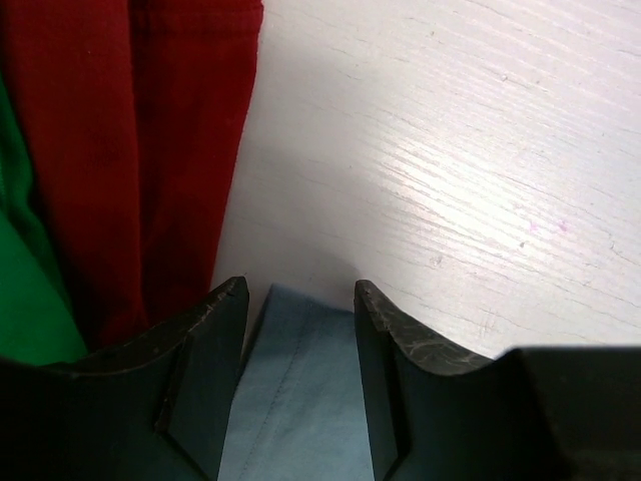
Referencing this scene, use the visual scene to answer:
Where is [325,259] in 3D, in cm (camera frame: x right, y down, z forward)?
(0.5, 0.6, 15.3)

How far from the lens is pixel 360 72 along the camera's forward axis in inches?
5.51

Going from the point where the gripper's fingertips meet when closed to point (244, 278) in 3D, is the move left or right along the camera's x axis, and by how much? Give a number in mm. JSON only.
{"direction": "left", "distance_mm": 21}

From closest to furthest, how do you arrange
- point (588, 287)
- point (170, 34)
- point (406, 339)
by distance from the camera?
point (406, 339) < point (170, 34) < point (588, 287)

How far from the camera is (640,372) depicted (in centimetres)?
3.3

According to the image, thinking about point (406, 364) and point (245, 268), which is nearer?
point (406, 364)

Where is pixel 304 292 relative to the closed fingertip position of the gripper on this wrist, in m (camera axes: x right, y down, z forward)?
(0.002, 0.002, 0.007)

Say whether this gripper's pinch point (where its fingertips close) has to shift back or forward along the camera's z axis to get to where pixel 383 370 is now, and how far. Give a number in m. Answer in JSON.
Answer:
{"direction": "back", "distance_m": 0.062}

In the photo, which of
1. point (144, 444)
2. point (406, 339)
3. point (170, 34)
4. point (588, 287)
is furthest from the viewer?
point (588, 287)

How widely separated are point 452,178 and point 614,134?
0.058 m

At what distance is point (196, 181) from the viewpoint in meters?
0.140

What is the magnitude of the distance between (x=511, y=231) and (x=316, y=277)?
7.5cm

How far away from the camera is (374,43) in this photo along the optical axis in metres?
0.138

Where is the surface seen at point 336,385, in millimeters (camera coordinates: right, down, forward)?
(10, 59, 163)

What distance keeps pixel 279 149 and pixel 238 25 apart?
43 millimetres

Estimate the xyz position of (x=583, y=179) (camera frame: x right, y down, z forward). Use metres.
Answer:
(0.098, -0.023, 0.141)

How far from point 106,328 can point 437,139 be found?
0.125 m

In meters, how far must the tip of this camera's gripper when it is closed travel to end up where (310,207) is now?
0.031

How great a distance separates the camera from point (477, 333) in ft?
0.509

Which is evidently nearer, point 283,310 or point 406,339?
point 406,339

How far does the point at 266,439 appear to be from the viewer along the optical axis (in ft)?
0.560

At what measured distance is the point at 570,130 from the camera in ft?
0.455

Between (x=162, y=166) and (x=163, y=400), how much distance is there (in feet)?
0.288

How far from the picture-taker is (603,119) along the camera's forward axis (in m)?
0.137

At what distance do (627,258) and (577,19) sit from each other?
0.286ft

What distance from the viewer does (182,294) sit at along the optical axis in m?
0.145

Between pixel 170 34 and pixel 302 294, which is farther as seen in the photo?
pixel 302 294
